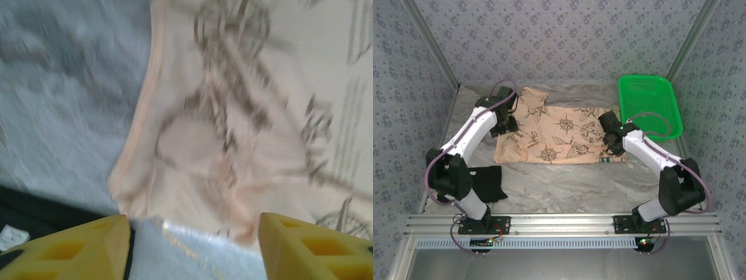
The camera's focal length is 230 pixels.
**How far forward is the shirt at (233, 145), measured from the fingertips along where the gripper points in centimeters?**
14.0

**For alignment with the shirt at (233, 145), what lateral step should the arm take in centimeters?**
4.2 right

